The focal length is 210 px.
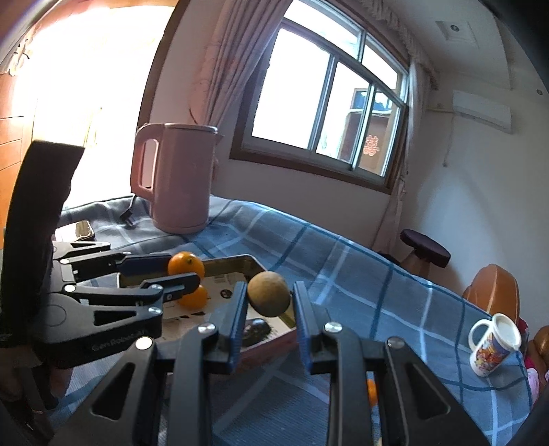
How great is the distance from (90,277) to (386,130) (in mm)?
2524

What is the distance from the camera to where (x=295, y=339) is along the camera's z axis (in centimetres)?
21.5

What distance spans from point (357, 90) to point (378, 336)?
195.1 centimetres

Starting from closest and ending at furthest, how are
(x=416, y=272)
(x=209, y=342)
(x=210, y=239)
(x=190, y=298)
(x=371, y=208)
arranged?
1. (x=209, y=342)
2. (x=190, y=298)
3. (x=210, y=239)
4. (x=416, y=272)
5. (x=371, y=208)

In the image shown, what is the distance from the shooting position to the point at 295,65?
43.38 inches

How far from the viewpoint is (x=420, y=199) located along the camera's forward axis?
2.019m

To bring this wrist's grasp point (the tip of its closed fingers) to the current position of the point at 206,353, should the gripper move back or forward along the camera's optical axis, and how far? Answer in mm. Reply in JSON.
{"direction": "back", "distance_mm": 61}

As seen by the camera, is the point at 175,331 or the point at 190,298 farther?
the point at 190,298

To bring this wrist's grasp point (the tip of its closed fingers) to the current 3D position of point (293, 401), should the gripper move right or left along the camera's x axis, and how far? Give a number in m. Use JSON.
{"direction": "right", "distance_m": 0.025}

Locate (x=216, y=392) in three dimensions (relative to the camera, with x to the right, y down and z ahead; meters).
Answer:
(-0.050, 0.152, 0.157)

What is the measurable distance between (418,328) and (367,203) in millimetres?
1907

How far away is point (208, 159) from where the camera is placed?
409 mm

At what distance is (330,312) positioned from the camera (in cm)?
29.9

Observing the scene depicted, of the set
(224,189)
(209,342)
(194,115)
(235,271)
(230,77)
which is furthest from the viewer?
(224,189)

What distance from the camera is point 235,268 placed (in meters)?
0.324

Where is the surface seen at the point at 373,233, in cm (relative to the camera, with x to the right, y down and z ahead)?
(124.4, -2.0, 227.2)

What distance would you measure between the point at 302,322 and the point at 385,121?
2.459 meters

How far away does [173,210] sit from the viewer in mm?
408

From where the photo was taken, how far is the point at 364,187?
6.037ft

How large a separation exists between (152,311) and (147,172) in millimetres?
1097

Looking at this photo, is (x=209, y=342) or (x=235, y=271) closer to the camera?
(x=209, y=342)

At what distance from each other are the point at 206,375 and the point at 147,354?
0.076 ft

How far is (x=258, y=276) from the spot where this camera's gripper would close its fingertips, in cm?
2.0

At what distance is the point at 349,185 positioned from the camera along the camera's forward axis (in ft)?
5.682

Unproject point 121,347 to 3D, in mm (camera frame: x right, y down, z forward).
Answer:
(-75, 58, 76)

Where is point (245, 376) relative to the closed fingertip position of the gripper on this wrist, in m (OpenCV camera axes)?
(-0.025, 0.112, 0.054)
